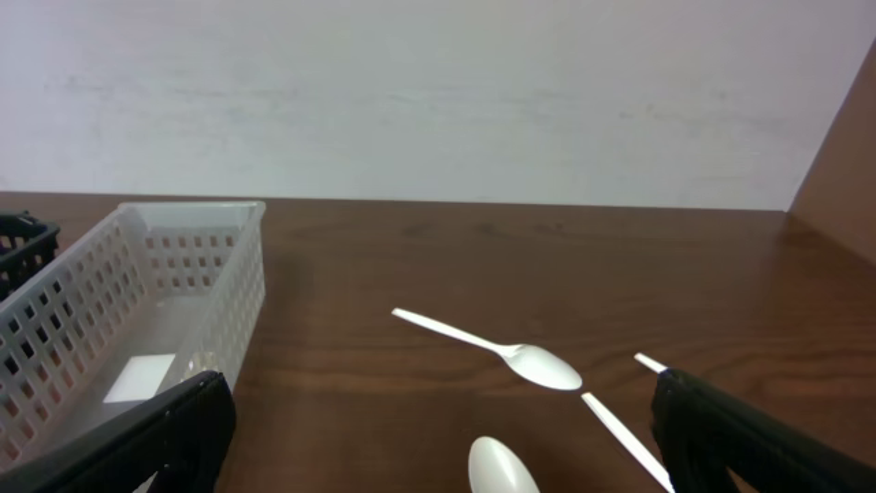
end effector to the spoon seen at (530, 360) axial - 0.210 m.
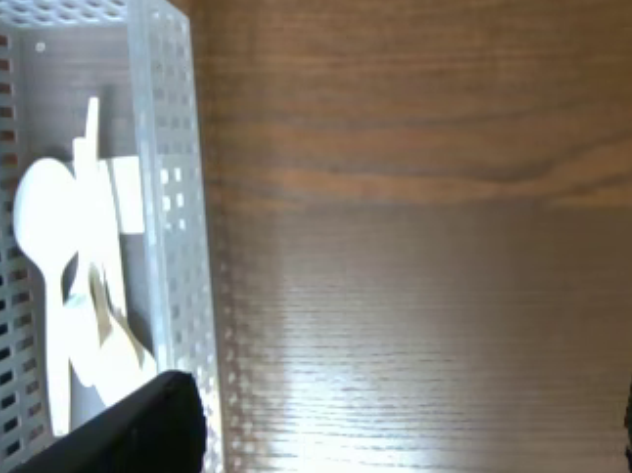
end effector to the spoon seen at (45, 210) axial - 0.256 m.
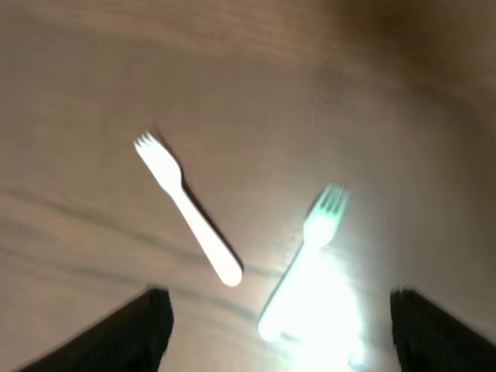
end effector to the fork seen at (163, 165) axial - 0.226 m.
